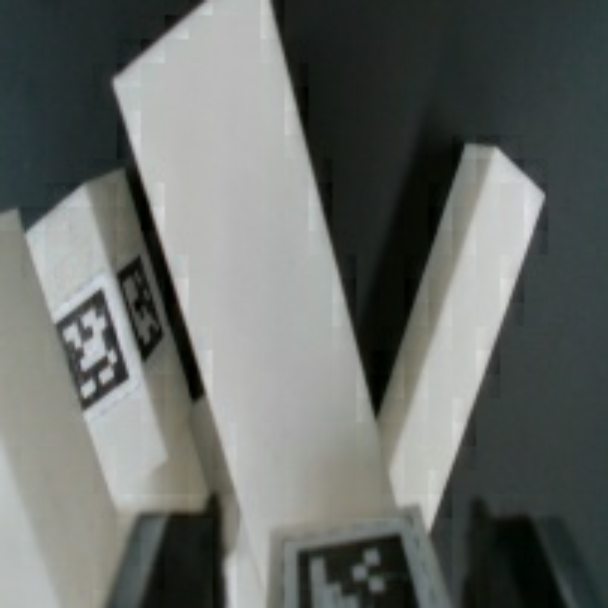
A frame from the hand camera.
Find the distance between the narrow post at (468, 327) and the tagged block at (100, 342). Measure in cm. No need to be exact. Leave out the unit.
12
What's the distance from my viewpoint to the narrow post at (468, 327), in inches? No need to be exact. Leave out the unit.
7
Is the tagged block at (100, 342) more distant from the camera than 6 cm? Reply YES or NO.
YES.
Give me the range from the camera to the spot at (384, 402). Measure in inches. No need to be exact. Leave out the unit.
8
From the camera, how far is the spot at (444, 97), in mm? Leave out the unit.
184
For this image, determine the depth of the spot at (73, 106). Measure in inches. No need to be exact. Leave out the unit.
7
